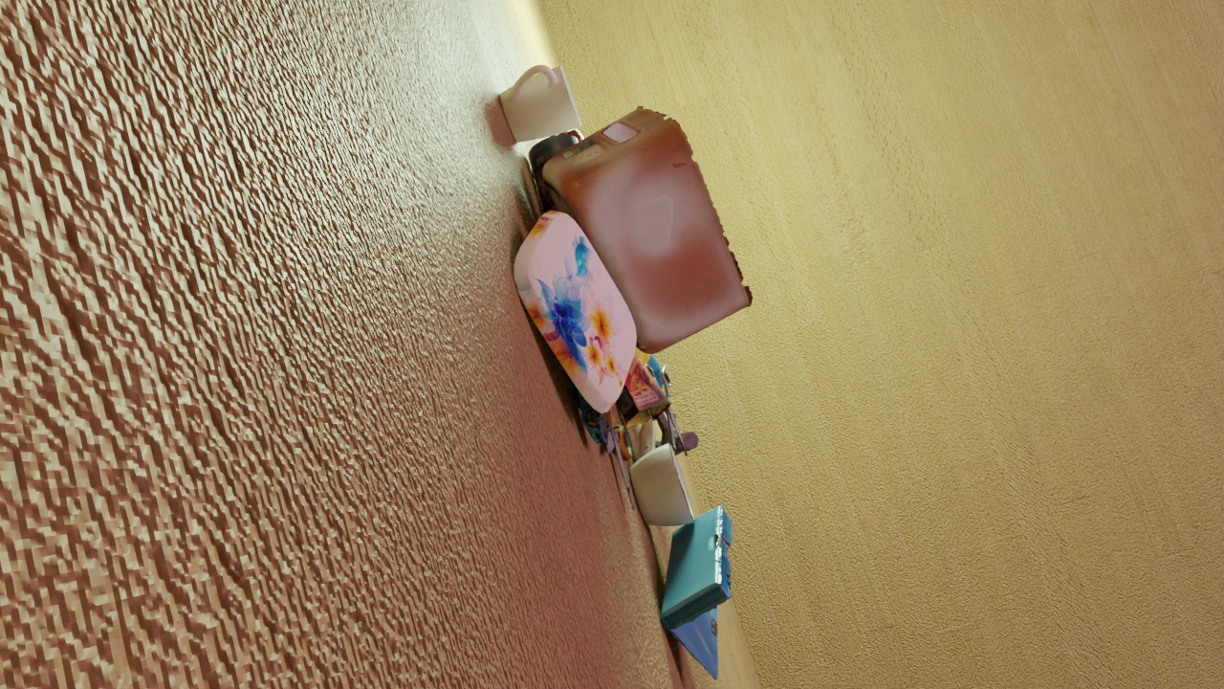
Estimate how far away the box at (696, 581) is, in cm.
113.7
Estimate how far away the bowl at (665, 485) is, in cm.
122.0
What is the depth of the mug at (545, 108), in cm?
114.1
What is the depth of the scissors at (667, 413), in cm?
128.3
